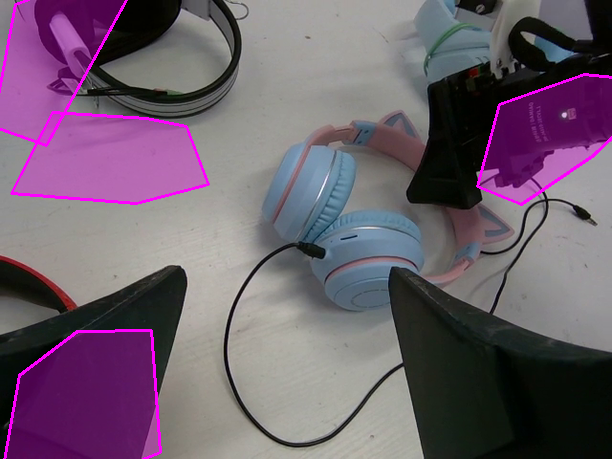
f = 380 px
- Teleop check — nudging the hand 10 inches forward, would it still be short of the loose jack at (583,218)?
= Nope
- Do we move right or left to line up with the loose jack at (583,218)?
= right
